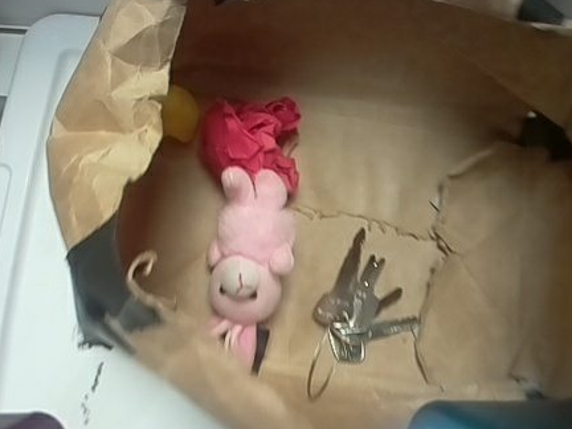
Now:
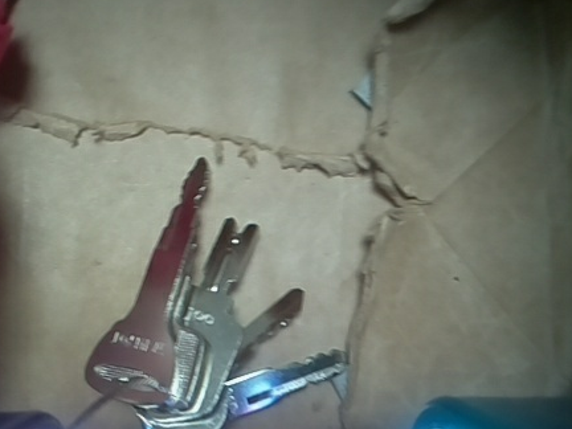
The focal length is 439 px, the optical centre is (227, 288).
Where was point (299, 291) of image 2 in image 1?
[400, 289]
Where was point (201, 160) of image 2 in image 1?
[362, 229]
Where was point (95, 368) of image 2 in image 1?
[317, 311]
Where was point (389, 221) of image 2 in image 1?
[443, 262]
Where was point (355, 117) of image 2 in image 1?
[431, 213]
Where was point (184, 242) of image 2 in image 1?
[354, 263]
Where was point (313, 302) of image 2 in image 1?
[406, 294]
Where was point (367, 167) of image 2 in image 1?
[434, 237]
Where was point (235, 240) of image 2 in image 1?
[375, 264]
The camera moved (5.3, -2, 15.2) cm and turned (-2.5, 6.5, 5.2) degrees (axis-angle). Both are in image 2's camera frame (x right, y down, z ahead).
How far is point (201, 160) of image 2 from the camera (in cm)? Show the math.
Match in image 1: (362, 229)
Lens distortion: small
Corrected for the turn = (362, 229) rotated by (2.5, -6.5, -5.2) degrees = (303, 202)
Shift in x = 303 - 201 = 102 px
Pixels from centre = 303 - 227 = 76 px
Depth = (focal length * move right - pixels from centre * move ahead) / shift = (439 * 5.3 - 76 * 15.2) / 102 = (2326.7 - 1155.2) / 102 = 1171.5 / 102 = 11.5 cm
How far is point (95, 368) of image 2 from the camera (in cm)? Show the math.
Match in image 1: (317, 311)
Lens distortion: small
Corrected for the turn = (317, 311) rotated by (2.5, -6.5, -5.2) degrees = (267, 286)
Shift in x = 267 - 95 = 172 px
Pixels from centre = 267 - 227 = 40 px
Depth = (focal length * move right - pixels from centre * move ahead) / shift = (439 * 5.3 - 40 * 15.2) / 172 = (2326.7 - 608) / 172 = 1718.7 / 172 = 10.0 cm
